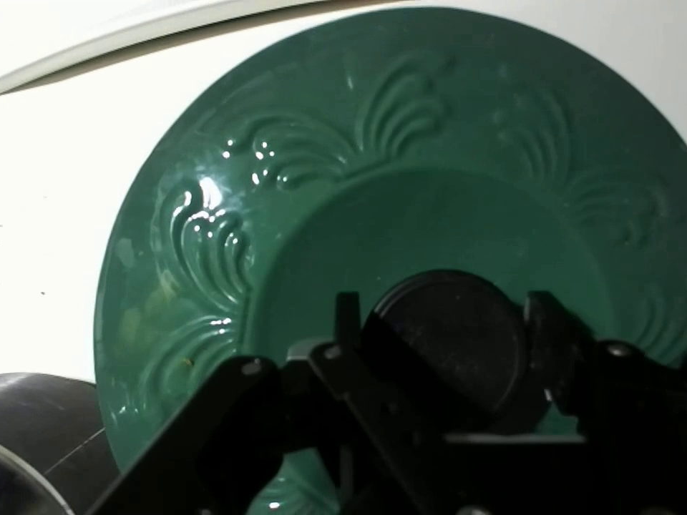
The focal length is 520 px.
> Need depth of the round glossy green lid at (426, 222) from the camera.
~6.9 inches.
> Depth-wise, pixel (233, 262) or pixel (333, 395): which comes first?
Pixel (333, 395).
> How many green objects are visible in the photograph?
There is one green object visible.
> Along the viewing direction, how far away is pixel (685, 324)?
~7.1 inches.
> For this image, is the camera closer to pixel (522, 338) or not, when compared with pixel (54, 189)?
Yes.
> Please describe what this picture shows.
The picture shows a black gripper at a round black object above a glossy green plate with a raised, fan-like pattern on its rim, resting on a white surface.
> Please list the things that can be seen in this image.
The image contains a green plate with an embossed rim, a round black object, a black gripper, a dark curved object at the lower left, part of a white object at the upper left and a white surface.
